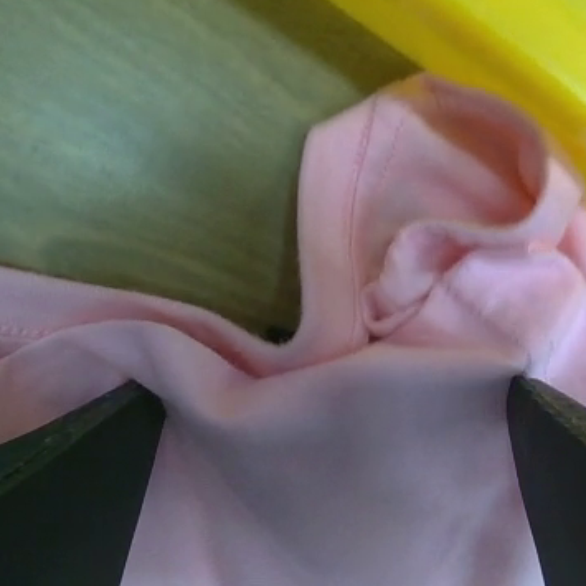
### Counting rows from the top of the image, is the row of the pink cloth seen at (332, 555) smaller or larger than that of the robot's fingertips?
larger

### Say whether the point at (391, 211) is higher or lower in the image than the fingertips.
higher

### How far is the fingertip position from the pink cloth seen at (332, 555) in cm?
3.8

